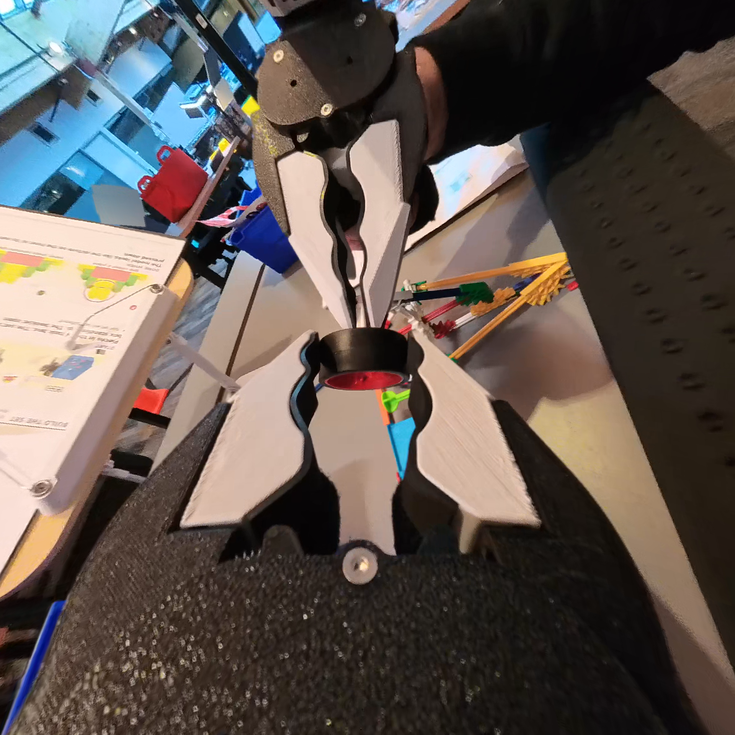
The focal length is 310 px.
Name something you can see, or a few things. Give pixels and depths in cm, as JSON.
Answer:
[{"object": "printed instruction sheet", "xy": [71, 318], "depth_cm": 30.0}, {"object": "black wheel", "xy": [364, 350], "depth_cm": 12.5}]

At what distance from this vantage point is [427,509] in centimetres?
7.2

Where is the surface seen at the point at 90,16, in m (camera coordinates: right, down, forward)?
(-4.145, -5.258, 4.622)

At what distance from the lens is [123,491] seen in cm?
116.0

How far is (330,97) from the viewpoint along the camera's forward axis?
14.8cm

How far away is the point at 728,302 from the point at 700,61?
1827 millimetres

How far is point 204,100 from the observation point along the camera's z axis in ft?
7.954

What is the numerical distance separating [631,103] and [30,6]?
830.4 cm

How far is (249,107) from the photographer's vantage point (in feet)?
9.946

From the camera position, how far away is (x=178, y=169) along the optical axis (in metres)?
2.231

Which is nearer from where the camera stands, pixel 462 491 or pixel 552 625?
pixel 552 625

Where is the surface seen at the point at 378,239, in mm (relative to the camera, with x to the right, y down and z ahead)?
(5, -60, 144)

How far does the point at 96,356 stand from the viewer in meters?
0.286

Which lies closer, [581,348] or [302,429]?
[302,429]

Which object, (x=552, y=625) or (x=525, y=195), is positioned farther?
(x=525, y=195)

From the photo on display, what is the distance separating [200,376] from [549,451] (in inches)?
25.73

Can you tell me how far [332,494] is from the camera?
0.928 feet

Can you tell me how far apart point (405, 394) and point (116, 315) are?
297 millimetres
